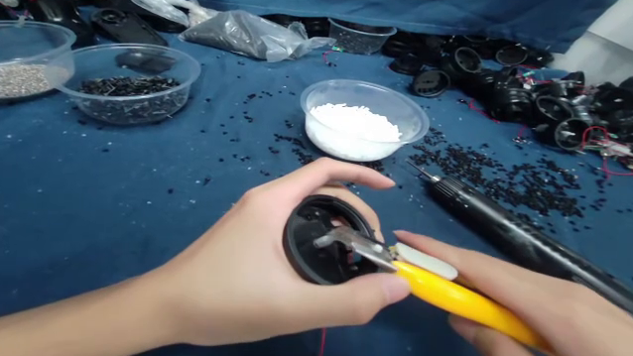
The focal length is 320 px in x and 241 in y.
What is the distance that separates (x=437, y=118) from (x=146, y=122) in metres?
0.375

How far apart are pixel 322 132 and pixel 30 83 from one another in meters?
0.316

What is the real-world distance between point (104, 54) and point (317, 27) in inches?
14.87

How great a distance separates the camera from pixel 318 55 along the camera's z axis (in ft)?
1.666

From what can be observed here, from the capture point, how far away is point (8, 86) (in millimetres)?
290

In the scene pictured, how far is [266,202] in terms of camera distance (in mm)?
168

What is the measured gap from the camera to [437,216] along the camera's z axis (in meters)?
0.330

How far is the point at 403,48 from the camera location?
1.885 feet

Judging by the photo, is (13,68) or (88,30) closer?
(13,68)

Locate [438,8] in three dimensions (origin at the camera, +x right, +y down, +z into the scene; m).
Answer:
(0.239, -0.425, 0.525)

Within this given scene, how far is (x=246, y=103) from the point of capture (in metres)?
0.385

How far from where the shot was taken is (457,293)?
0.181m

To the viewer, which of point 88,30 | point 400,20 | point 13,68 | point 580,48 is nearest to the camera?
point 13,68

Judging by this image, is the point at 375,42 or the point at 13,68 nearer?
the point at 13,68

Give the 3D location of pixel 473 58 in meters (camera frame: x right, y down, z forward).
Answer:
(0.264, -0.258, 0.485)

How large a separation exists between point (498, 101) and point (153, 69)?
1.654 feet

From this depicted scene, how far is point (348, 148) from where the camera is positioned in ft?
1.078

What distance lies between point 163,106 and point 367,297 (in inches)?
12.07

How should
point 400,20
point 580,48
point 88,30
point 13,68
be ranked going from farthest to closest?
point 580,48 > point 400,20 > point 88,30 > point 13,68

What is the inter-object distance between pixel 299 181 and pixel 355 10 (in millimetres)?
551

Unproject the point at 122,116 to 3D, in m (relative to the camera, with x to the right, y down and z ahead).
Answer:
(-0.196, -0.080, 0.305)

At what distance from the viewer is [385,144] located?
0.340 meters
